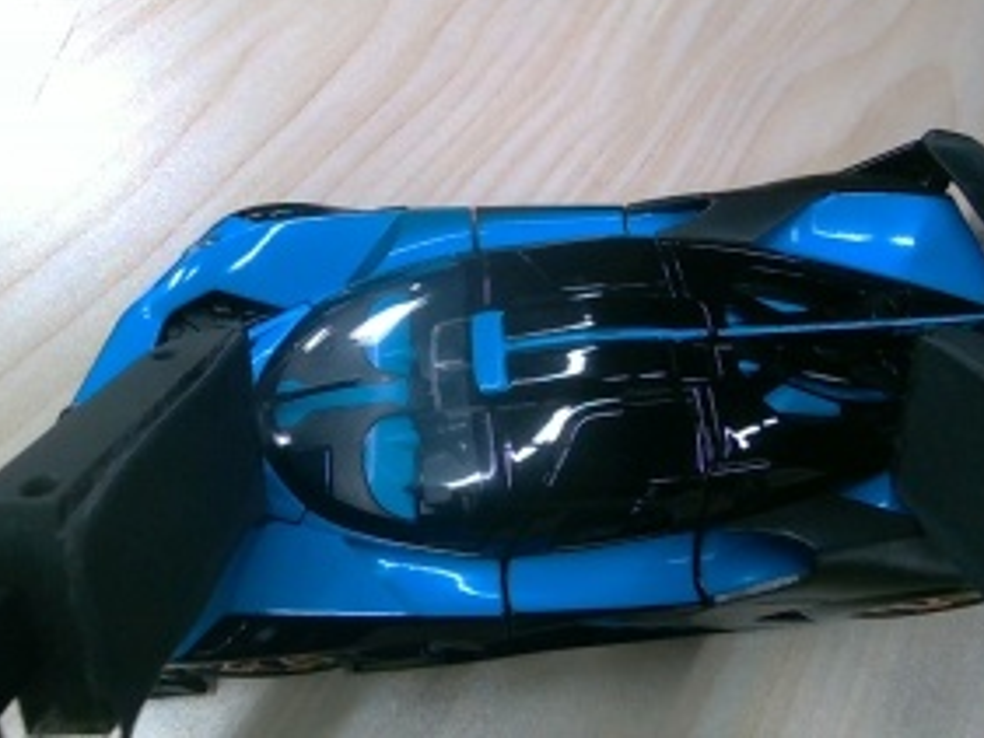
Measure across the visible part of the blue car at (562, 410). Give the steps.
Actual size ≈ 6.5 cm
Edge pixels: (540, 208), (588, 643)
Size in the image = √((588 - 540)² + (643 - 208)²) = 438 px
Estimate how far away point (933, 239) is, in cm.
11.6
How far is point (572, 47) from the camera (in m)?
0.180
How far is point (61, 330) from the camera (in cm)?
13.5
